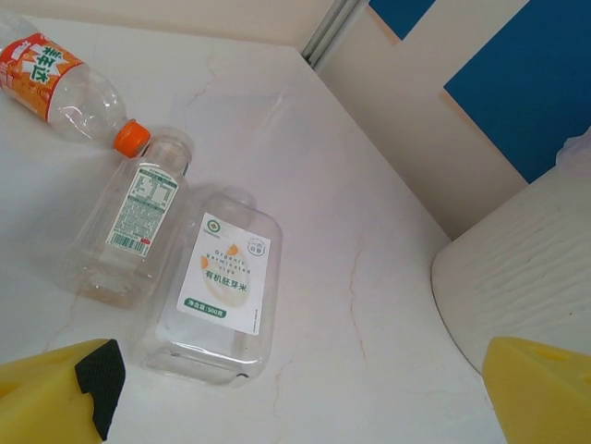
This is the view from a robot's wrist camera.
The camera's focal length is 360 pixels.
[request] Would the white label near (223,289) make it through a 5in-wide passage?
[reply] yes
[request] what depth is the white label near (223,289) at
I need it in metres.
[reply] 0.258m
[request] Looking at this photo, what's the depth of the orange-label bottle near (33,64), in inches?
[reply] 10.8in
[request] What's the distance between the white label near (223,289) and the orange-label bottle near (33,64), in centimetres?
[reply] 22.5cm
